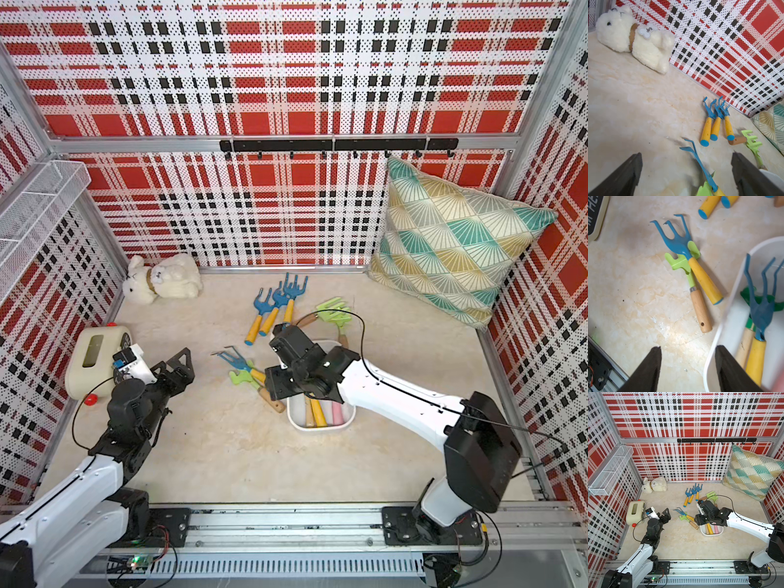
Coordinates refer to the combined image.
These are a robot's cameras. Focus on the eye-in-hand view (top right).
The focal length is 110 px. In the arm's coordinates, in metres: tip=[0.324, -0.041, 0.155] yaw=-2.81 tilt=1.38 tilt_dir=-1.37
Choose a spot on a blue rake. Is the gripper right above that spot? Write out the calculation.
Blue rake: at (702, 166)
Where the gripper would land: (633, 194)
Error right in the picture ≈ 0.123 m
Error up in the picture ≈ 0.054 m
Picture right, in the arm's axes = (cos(yaw), sin(yaw)) = (cos(-2.81), sin(-2.81)) = (-0.946, -0.326)
Picture up, in the arm's axes = (-sin(yaw), cos(yaw)) = (0.326, -0.946)
Move = error right × picture right + error up × picture up = 0.123 × (-0.946, -0.326) + 0.054 × (0.326, -0.946) = (-0.099, -0.091) m
Target = tip + move = (0.324, -0.041) + (-0.099, -0.091) = (0.225, -0.132) m
Distance to move = √((-0.099)² + (-0.091)²) = 0.134 m
Lined up (within 0.02 m)? 0.134 ≥ 0.02, so no
